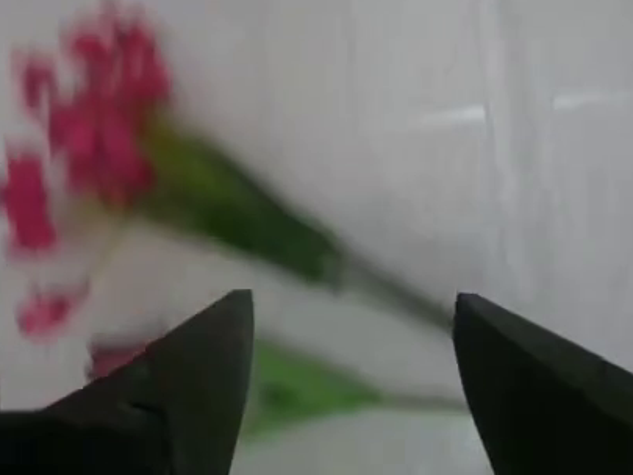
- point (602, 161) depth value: 9.6 in
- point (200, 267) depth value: 10.7 in
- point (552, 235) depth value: 9.8 in
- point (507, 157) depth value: 9.8 in
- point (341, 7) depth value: 10.1 in
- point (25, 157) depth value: 11.1 in
